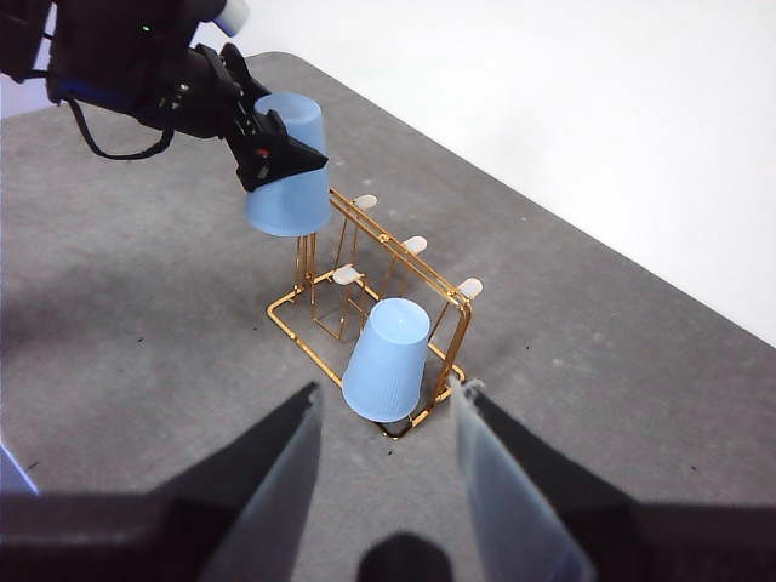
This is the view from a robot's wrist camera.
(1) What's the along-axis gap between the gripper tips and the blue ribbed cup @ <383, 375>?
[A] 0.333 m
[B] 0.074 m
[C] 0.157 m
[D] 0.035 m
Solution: A
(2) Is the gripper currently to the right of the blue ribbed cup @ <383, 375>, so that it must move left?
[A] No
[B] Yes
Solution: B
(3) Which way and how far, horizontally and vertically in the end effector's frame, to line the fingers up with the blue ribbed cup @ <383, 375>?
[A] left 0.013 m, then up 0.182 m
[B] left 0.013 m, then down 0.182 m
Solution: B
